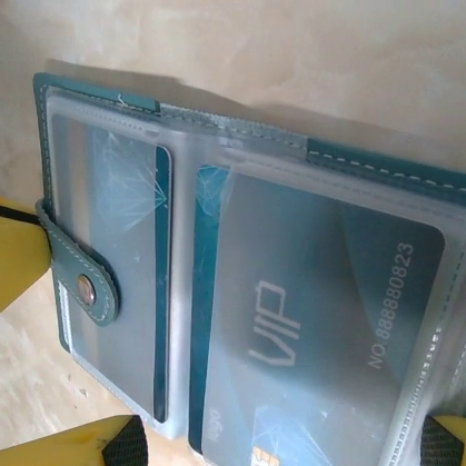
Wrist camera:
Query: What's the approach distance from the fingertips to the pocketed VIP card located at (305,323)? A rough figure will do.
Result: 1 cm
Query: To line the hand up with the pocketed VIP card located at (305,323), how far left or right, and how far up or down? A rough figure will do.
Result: right 0 cm; up 2 cm
